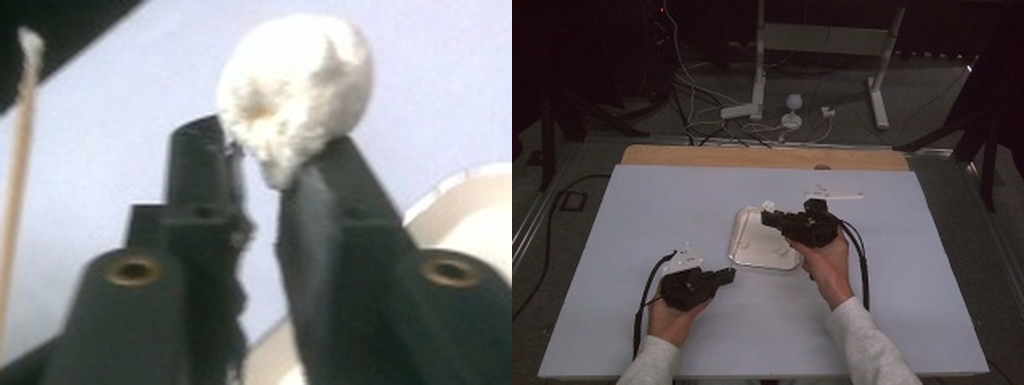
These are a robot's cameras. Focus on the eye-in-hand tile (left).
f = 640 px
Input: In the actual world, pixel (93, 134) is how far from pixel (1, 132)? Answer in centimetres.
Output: 9.5
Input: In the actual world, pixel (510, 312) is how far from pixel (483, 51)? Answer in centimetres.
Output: 29.3
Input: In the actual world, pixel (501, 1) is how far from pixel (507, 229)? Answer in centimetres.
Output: 15.6
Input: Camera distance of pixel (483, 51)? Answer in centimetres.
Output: 33.3
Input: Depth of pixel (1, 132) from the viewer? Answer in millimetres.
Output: 455
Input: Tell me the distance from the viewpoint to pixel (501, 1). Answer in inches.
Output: 14.0
